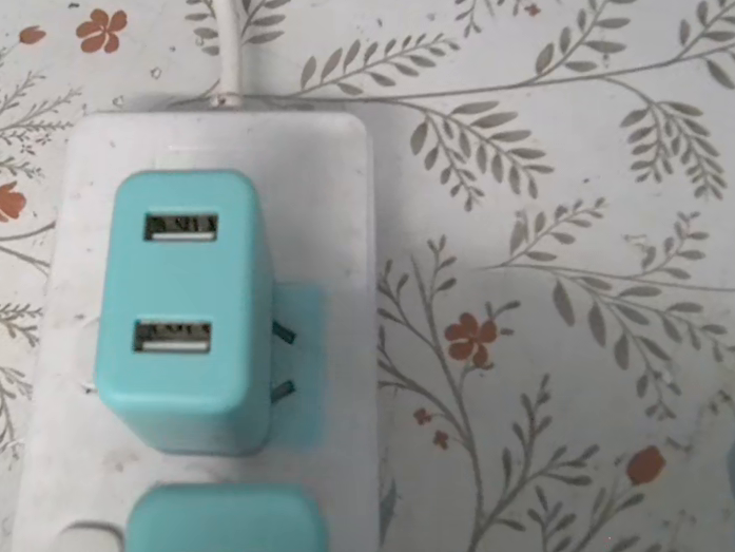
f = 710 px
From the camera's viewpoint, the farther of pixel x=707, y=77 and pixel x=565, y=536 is pixel x=707, y=77.
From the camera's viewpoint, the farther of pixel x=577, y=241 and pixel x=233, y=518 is pixel x=577, y=241.
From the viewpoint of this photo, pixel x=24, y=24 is 212 millimeters away.
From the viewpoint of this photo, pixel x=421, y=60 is 218 millimeters away.
